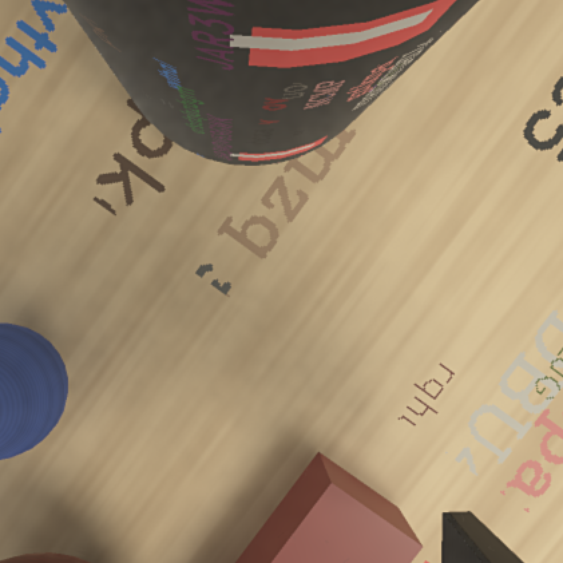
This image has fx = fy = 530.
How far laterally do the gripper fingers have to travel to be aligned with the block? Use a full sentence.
The horizontal offset in the image from the tool tip to the block is 2.7 centimeters to the right.

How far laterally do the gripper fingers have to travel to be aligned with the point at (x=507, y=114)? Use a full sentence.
The horizontal offset in the image from the tool tip to the point at (x=507, y=114) is 7.9 centimeters to the right.

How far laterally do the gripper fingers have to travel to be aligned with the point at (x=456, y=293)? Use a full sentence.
The horizontal offset in the image from the tool tip to the point at (x=456, y=293) is 6.7 centimeters to the right.

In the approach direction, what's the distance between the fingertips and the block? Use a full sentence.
Looking down the gripper's axis, the fingertips are behind the block by 1.5 centimeters.

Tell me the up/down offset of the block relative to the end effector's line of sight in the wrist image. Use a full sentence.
The up/down offset of the block from the tool axis, in the gripper's frame, is 1.0 centimeters down.

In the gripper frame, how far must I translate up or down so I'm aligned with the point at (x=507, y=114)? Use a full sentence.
For the arm to point straight at the point at (x=507, y=114), its up/down shift in the gripper's own frame is 10.1 centimeters up.

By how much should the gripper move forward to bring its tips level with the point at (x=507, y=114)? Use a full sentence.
The along-axis distance from the fingertips to the point at (x=507, y=114) works out to 3.4 centimeters.

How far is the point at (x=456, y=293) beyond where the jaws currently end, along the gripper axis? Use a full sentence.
The point at (x=456, y=293) lies ahead of the gripper tips, along the gripper axis, by 3.5 centimeters.

